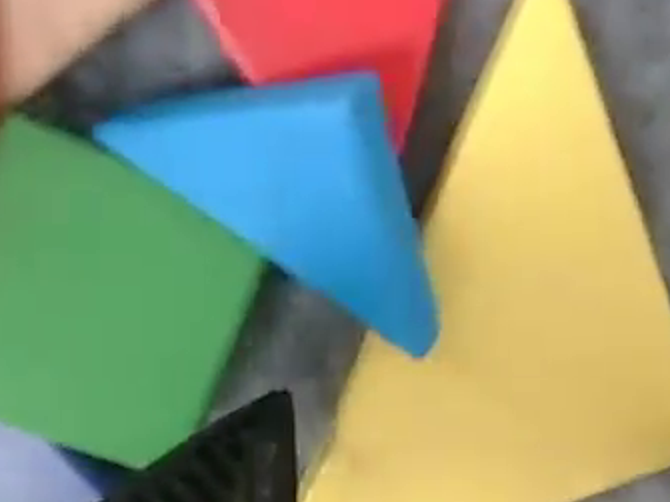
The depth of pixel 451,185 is 4 inches.
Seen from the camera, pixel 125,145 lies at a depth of 4 inches.
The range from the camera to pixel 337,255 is 4 inches.
